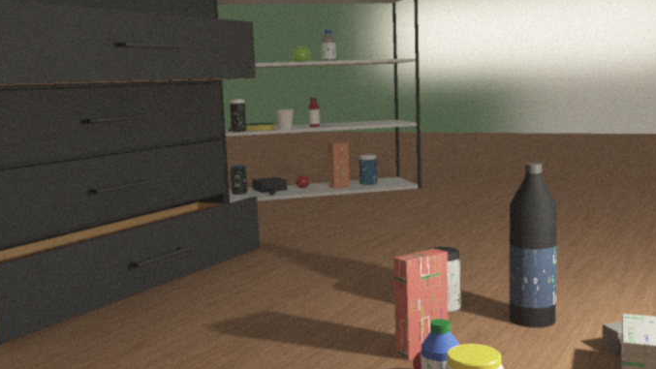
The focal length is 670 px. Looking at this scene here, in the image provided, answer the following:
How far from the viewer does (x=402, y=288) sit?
3.779ft

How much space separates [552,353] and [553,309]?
0.149 m

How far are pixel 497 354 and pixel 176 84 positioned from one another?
3.968 feet

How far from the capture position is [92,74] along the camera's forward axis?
141.9 centimetres

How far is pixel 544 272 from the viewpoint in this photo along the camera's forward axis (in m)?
1.269

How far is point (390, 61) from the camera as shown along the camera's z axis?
2.877 metres

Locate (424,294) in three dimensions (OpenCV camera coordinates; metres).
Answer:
(0.168, 0.191, 1.165)

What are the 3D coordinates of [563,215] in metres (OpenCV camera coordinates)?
(0.805, 0.106, 2.293)

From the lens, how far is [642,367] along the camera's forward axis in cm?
99.6

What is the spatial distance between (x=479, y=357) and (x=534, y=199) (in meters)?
0.441

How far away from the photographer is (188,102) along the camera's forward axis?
6.090 feet

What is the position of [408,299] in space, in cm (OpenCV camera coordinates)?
(13.7, 19.6, 114.5)

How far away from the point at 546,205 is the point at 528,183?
0.054 metres

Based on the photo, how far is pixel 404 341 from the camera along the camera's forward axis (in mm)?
1165

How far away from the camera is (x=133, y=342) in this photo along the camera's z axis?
129.9cm

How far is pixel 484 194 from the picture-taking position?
9.084ft
